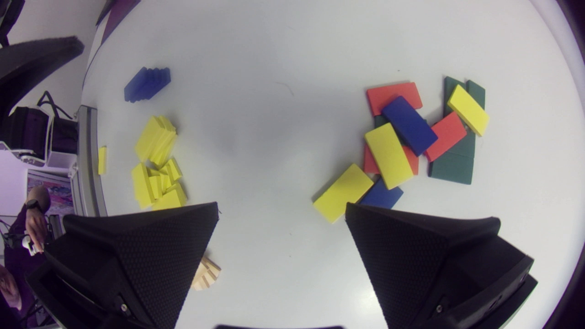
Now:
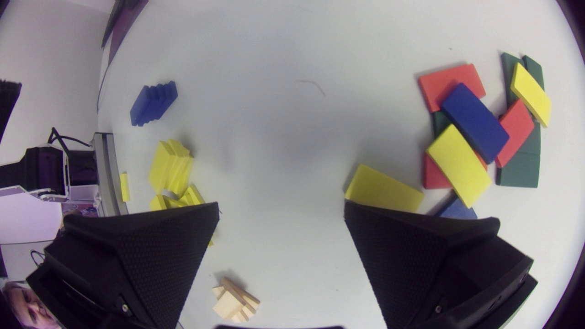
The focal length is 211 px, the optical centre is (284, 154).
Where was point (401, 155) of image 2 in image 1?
[346, 145]
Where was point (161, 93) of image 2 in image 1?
[157, 76]
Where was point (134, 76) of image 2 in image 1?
[128, 58]
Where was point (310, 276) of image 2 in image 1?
[267, 242]
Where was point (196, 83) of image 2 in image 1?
[190, 73]
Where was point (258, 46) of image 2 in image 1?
[248, 51]
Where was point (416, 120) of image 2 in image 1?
[362, 121]
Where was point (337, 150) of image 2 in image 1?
[297, 137]
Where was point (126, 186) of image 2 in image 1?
[104, 160]
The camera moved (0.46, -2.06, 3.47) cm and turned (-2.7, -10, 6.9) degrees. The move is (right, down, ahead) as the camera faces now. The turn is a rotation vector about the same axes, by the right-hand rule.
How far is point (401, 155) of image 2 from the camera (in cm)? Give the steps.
In image 1: (346, 145)
Lens distortion: too large to triangulate
Depth by eye ≈ 10.2 cm
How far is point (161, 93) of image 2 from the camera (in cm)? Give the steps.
In image 1: (157, 76)
Lens distortion: too large to triangulate
Depth by eye ≈ 17.3 cm
